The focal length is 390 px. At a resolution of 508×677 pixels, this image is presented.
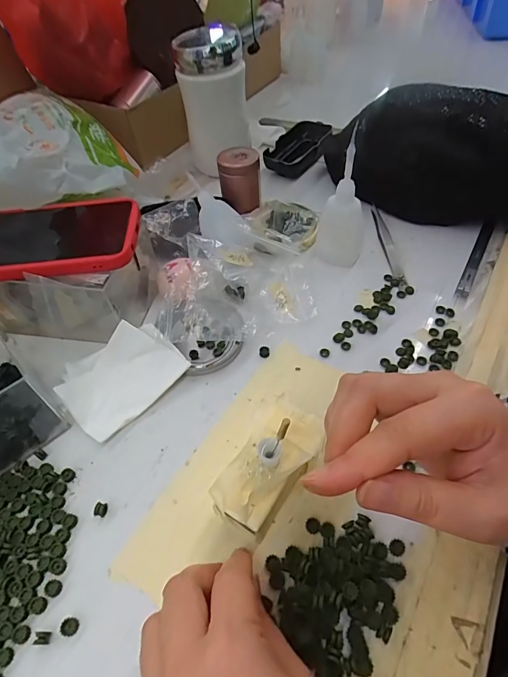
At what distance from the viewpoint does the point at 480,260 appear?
375 mm

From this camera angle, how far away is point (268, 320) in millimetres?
345

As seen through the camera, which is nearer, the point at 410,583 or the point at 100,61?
the point at 410,583

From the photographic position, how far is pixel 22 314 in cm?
33.4

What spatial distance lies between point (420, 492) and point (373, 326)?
7.56 inches

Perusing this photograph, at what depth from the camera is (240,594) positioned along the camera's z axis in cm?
17.2

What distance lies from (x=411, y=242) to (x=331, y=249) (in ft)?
0.294

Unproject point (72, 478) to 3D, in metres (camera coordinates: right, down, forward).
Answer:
(-0.127, 0.098, 0.272)

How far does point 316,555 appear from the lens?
0.222 meters

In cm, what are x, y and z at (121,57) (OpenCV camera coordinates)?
(-15.8, -33.7, 46.6)

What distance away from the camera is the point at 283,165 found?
482 mm

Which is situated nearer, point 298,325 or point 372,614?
point 372,614

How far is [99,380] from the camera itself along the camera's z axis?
12.10 inches

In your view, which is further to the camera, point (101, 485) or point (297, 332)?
point (297, 332)

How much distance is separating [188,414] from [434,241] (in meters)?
0.306

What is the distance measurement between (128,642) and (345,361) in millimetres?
232

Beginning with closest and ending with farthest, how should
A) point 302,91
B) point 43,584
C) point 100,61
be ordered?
point 43,584
point 100,61
point 302,91

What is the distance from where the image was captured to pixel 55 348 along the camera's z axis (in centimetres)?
34.4

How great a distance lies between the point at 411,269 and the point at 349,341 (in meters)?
0.109

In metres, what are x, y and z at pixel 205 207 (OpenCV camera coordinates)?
(-0.050, -0.135, 0.400)

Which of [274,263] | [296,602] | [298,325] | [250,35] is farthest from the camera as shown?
[250,35]

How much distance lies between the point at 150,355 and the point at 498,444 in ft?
0.796

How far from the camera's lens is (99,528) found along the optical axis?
0.821 ft
